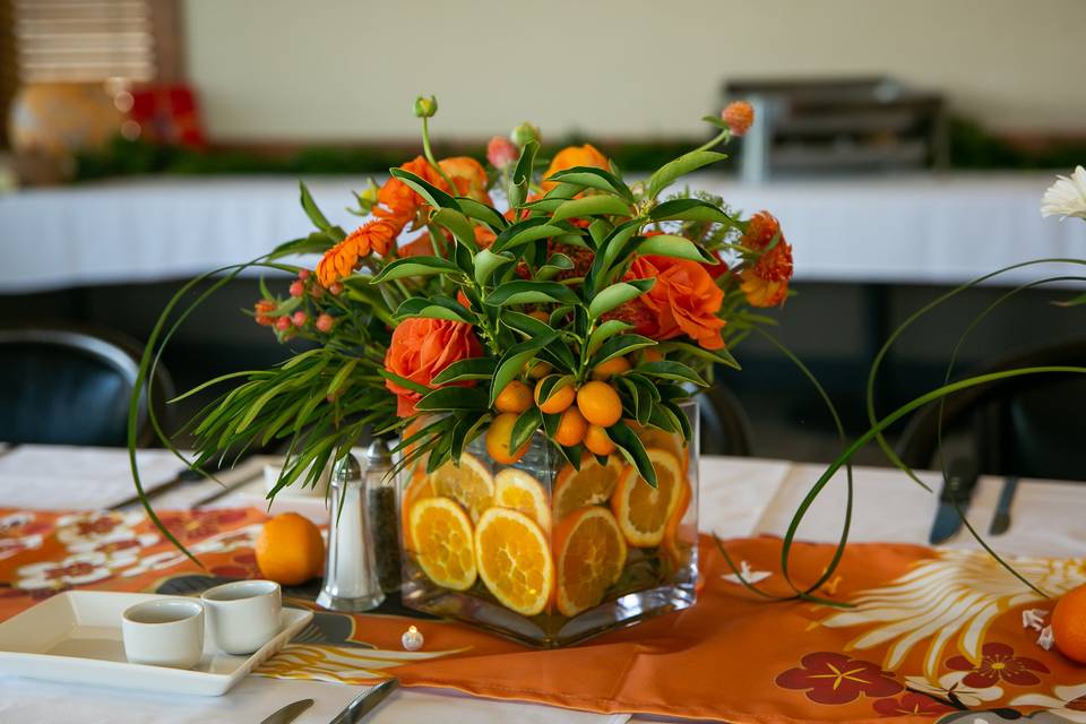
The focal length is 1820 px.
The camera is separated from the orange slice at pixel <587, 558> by 1.15 m.
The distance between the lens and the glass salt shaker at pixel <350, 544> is 1.25 m.
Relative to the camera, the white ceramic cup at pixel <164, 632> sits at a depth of 1.11 m.
